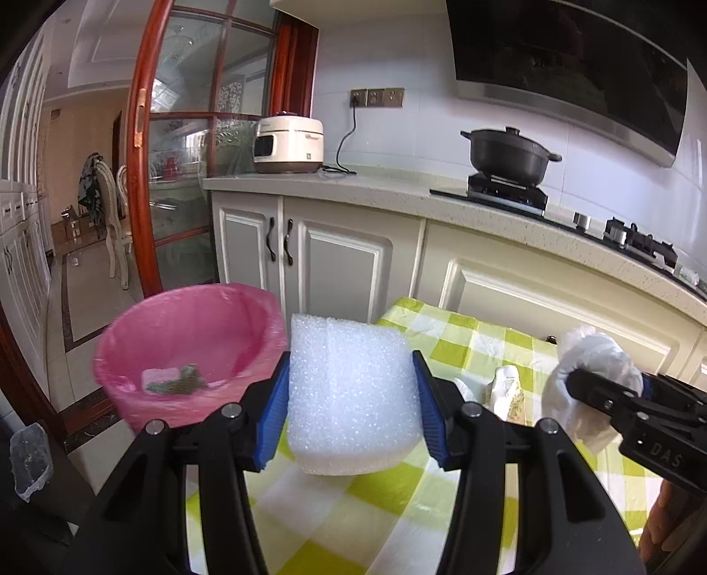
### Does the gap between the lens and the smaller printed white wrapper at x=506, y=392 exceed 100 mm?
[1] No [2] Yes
2

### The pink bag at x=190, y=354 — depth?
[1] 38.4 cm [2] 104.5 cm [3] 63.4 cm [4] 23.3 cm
1

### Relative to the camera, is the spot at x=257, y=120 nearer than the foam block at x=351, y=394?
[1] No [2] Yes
1

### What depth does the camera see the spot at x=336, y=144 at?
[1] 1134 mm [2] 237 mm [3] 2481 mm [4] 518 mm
1

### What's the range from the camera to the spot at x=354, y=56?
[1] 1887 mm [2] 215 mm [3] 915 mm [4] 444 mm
3

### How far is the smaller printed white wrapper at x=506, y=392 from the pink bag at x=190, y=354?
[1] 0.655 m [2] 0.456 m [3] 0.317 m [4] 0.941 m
2

